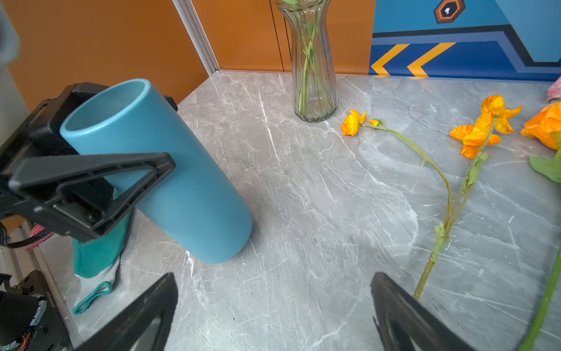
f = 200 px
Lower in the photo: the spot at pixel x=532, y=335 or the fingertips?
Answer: In the photo, the spot at pixel x=532, y=335 appears lower than the fingertips.
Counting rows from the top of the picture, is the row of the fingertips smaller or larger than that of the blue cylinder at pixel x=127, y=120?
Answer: The row number is larger for the fingertips.
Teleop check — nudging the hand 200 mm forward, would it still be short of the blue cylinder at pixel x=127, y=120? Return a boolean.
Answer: False
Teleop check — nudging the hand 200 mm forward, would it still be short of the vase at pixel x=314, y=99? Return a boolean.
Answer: True
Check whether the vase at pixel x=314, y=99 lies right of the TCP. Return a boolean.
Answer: True
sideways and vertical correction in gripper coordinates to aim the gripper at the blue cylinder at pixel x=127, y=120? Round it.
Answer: The gripper should go 0.11 m to the left and 0.05 m up.
